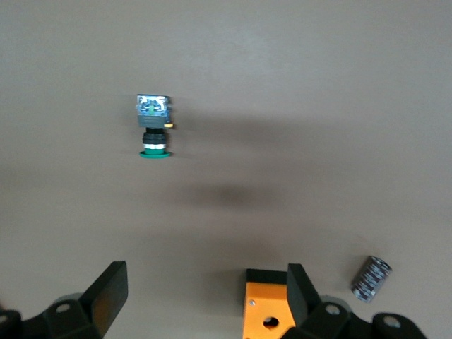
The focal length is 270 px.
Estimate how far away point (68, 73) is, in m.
0.34
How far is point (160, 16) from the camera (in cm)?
32.2
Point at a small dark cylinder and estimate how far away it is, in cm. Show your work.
Pixel: (371, 279)
Endpoints: (357, 297), (382, 260)
Size in the image = sqrt((382 - 357)**2 + (297 - 260)**2) = 45 px
Physical size ~ 6.7 cm
Depth = focal length * physical size / size in the image = 270 * 6.7 / 45 = 40.2 cm
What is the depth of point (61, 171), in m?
0.38
